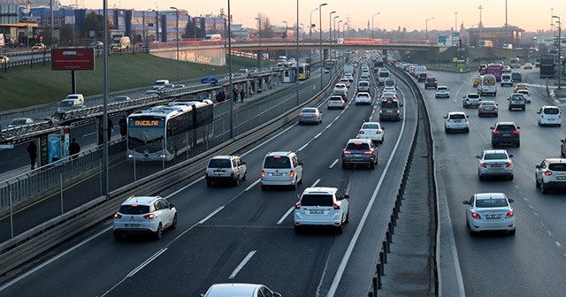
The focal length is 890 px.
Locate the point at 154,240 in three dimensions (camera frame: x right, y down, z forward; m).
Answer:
(-3.93, 2.82, 27.12)

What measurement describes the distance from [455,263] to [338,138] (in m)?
36.6

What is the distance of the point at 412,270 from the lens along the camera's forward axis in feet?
71.3

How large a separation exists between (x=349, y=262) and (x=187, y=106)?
26.8 m

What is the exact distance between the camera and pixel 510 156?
39.1m

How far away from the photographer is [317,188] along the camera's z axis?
28062mm

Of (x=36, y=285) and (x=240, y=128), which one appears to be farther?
(x=240, y=128)

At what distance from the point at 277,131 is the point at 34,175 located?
3681 cm

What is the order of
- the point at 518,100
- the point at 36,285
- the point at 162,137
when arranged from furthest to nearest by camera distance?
the point at 518,100 > the point at 162,137 > the point at 36,285

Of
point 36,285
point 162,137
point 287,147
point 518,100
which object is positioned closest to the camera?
point 36,285

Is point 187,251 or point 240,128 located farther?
point 240,128

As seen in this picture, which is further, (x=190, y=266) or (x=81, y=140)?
(x=81, y=140)

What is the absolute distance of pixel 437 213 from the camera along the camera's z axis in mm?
27141

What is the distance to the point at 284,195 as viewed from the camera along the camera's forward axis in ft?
118

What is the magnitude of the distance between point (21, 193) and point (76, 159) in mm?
4927

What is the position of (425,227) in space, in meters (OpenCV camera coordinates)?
(4.46, 2.47, 27.70)

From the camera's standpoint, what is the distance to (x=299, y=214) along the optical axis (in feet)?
89.9

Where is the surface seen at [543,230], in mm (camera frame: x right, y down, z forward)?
(7994, 2511, 27250)

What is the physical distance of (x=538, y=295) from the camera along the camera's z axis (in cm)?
1933

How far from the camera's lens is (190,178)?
41469mm

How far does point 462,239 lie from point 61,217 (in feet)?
39.6

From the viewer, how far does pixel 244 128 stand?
56.7 meters

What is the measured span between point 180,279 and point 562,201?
55.8ft
